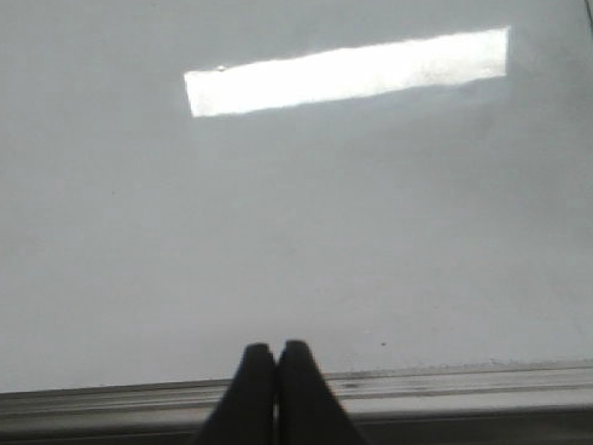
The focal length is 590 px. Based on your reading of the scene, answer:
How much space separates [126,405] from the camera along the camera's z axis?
26.1 cm

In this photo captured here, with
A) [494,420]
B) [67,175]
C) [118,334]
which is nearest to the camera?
[494,420]

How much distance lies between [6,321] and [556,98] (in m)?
0.281

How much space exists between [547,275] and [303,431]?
21.3 cm

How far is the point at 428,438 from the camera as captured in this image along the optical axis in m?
0.263

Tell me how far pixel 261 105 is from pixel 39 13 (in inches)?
5.31

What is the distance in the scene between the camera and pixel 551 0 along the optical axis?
0.986ft

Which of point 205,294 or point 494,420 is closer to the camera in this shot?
point 494,420

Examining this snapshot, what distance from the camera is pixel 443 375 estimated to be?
257mm

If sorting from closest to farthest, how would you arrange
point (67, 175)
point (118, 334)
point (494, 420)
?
point (494, 420) → point (118, 334) → point (67, 175)

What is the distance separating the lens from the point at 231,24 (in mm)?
311

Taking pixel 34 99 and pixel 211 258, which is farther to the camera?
pixel 34 99

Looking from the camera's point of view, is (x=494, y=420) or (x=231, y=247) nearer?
(x=494, y=420)

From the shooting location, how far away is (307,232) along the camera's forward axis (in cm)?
27.9

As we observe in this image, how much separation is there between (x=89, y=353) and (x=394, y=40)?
21.2cm

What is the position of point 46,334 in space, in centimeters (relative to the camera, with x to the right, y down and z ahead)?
(-11.7, 5.2, 27.5)

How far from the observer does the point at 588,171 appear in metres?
0.276

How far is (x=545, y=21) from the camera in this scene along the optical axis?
0.298 metres

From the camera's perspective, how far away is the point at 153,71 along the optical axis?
0.307 meters

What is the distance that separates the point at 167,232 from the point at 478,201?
5.81 inches

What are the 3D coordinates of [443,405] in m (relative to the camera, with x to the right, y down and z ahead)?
(0.062, 0.077, 0.251)

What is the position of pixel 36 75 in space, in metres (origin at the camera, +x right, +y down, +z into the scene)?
(-0.137, -0.077, 0.310)

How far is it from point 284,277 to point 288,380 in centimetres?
17.7
